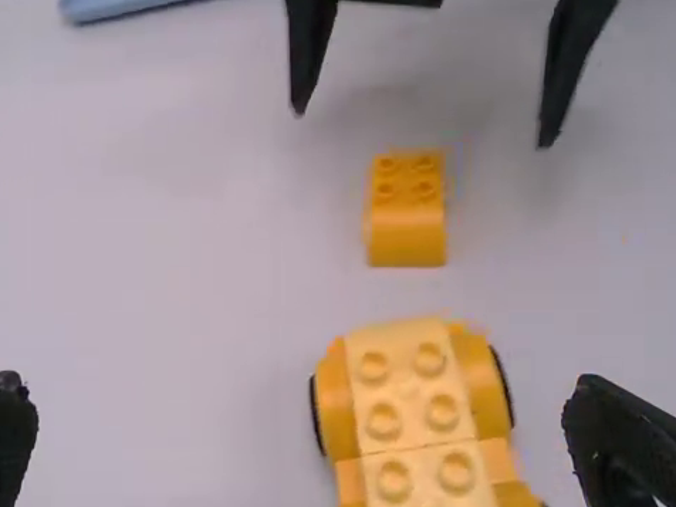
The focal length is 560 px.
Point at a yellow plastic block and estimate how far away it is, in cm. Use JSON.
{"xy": [405, 205], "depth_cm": 23.0}
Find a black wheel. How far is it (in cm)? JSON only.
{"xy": [510, 408], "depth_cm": 17.5}
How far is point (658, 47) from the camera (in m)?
0.299
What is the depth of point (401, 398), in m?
0.156
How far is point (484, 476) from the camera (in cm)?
14.0
